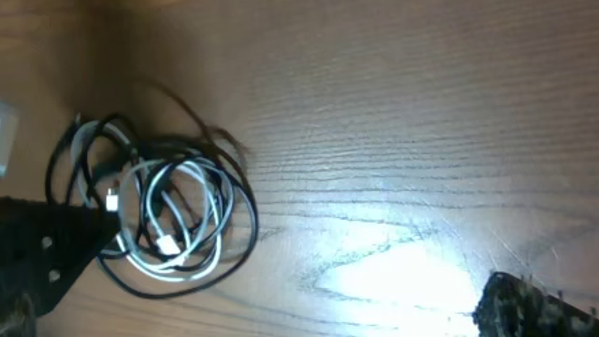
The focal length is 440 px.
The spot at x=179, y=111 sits 333 millimetres from the camera.
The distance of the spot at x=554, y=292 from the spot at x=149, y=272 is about 305 millimetres.
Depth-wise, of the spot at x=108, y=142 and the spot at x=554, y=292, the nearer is the spot at x=554, y=292.
